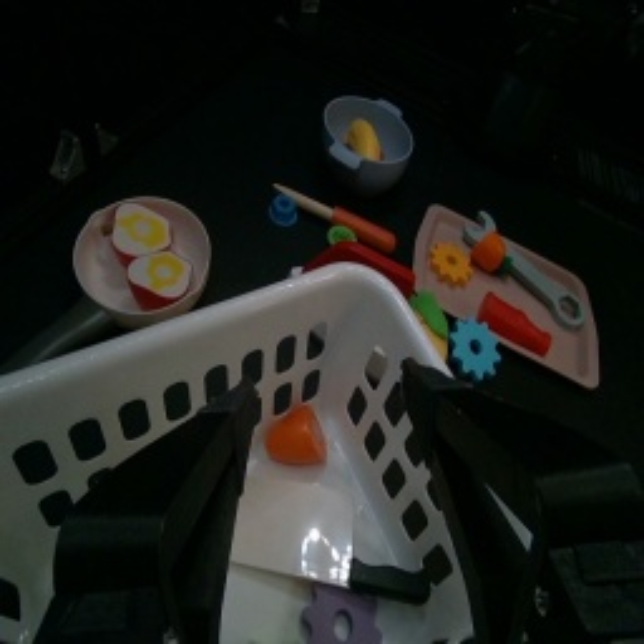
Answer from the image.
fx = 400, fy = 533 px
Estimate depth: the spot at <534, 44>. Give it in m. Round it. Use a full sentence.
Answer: From the lens, the spot at <534, 44> is about 0.59 m away.
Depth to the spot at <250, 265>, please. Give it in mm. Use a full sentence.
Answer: The z-distance from the camera to the spot at <250, 265> is 437 mm.
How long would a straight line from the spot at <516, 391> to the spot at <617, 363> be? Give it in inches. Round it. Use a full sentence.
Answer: Between the spot at <516, 391> and the spot at <617, 363>, the distance is 6 in.
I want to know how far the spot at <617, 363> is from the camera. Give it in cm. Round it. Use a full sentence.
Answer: The spot at <617, 363> lies at roughly 48 cm from the camera.
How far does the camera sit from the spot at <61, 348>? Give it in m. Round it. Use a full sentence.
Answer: From where the picture was taken, the spot at <61, 348> is about 0.33 m away.
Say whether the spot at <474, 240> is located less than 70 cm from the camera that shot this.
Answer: yes
